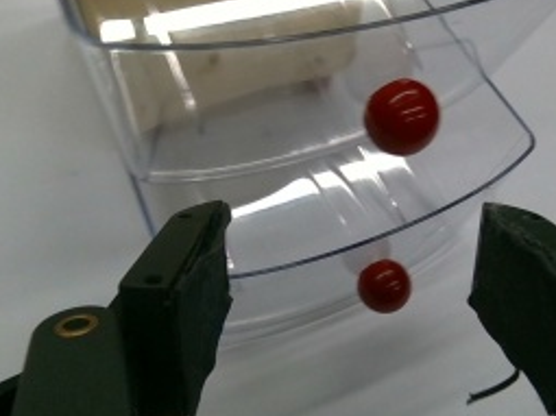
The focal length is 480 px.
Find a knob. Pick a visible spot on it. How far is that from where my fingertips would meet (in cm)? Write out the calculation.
Where the fingertips would meet: pixel (345, 260), depth: about 11.4 cm
Knob: pixel (384, 286), depth: about 14.8 cm
Ahead = object depth - fingertip depth = 14.8 - 11.4 = 3.4 cm
Right of the fingertips: about 1.5 cm
Down from the fingertips: about 1.0 cm
Straight-line distance = sqrt(ahead^2 + right^2 + down^2) = sqrt(3.4^2 + 1.5^2 + 1.0^2) = 3.8 cm
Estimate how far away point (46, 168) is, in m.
0.225
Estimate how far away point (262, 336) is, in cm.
17.6
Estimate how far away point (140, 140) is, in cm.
23.7
